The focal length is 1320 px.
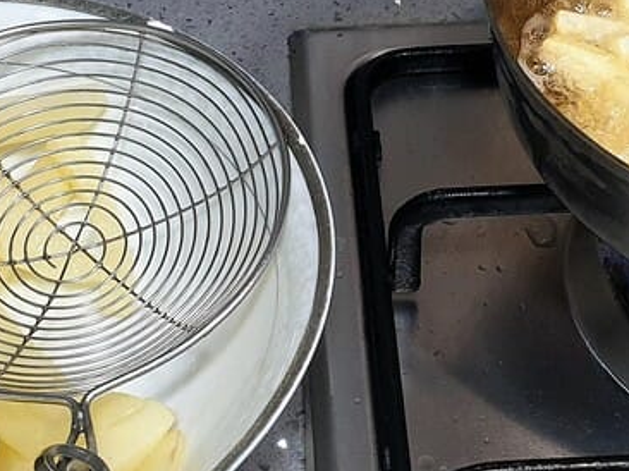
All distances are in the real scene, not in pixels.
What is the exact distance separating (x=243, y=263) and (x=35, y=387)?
123 mm

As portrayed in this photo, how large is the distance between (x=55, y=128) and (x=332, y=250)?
0.21 m

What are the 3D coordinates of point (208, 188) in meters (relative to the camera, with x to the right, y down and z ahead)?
(-0.06, -0.03, 0.74)

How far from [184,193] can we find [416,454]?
20 centimetres

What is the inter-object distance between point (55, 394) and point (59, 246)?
144mm

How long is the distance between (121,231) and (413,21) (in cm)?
26

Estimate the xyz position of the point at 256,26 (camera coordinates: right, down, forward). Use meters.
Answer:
(-0.04, -0.14, 0.86)

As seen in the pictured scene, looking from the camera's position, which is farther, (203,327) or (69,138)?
(69,138)

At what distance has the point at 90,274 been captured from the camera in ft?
2.33

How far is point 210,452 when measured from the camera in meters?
0.60

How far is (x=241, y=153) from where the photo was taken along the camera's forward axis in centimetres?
74

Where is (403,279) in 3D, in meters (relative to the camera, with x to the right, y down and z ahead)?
(0.05, 0.02, 0.71)

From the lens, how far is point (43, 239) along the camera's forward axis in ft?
2.39

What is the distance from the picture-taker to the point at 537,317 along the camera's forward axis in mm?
709

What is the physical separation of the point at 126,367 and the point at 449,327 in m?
0.18

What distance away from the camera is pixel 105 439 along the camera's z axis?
60 cm

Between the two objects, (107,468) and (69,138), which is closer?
(107,468)

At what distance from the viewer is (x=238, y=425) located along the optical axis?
607 mm

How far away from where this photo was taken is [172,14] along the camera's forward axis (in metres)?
0.87

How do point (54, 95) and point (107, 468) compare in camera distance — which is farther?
point (54, 95)

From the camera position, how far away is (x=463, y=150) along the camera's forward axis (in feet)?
2.58
